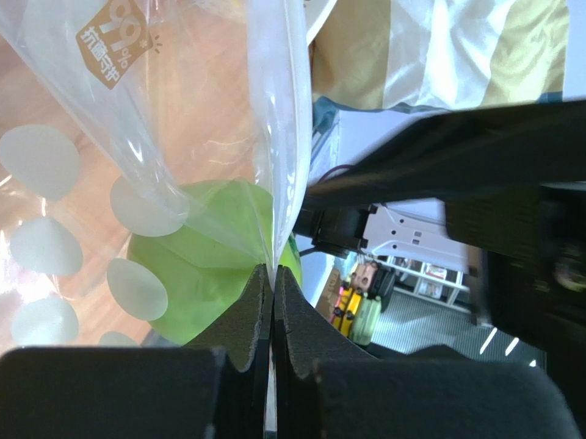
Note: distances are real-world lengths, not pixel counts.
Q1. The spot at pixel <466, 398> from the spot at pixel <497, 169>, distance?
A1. around 11.1 cm

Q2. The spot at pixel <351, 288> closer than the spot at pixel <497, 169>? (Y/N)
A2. N

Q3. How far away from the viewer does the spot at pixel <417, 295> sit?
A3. around 452.0 cm

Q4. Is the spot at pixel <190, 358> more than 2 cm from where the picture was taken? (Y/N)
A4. Y

